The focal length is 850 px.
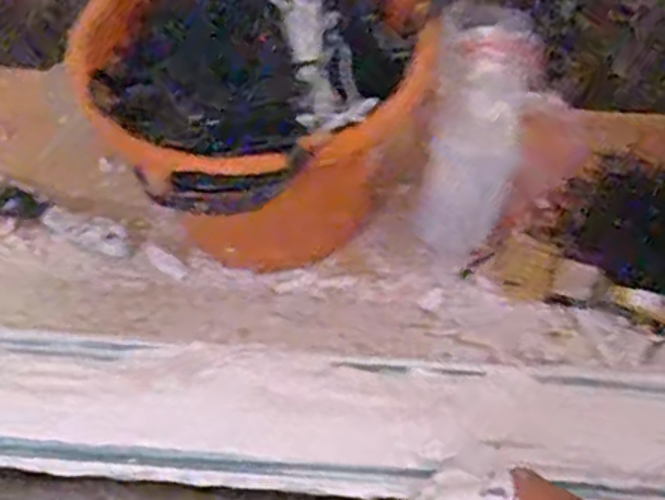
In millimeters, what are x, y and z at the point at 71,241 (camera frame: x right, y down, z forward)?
(-239, -8, 797)

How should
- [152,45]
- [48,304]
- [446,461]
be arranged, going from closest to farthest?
[446,461]
[152,45]
[48,304]

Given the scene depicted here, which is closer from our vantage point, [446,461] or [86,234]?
[446,461]

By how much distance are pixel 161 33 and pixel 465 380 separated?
1.199ft

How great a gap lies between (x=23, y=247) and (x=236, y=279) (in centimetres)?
20.2

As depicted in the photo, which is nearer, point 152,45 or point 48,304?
point 152,45

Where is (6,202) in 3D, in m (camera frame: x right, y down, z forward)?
(-0.308, -0.045, 0.825)

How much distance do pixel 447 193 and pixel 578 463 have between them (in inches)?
11.01

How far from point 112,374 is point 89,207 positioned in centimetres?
20.8

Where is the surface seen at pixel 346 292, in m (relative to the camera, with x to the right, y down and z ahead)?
(0.013, 0.039, 0.767)

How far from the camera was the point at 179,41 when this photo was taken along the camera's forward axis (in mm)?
691

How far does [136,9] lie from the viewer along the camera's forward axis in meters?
0.69

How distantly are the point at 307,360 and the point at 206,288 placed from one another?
0.470ft

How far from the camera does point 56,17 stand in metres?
1.48

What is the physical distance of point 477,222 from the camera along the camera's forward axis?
772 millimetres

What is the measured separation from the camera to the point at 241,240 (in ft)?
2.59

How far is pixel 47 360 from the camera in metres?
0.67

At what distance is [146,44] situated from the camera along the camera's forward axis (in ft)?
2.26

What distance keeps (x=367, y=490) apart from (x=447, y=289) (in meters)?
0.22

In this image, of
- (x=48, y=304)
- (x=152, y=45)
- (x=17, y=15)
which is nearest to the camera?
(x=152, y=45)

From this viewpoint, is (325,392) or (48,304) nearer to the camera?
(325,392)

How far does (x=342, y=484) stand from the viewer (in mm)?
614

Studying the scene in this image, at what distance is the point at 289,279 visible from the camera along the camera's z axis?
77.5 centimetres
